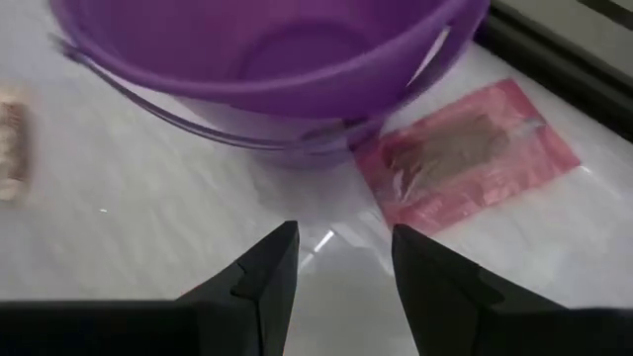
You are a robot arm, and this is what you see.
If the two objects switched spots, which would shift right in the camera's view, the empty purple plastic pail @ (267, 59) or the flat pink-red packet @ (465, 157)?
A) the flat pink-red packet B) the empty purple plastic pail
B
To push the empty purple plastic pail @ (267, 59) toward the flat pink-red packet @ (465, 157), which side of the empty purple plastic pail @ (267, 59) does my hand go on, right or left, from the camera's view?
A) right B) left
B
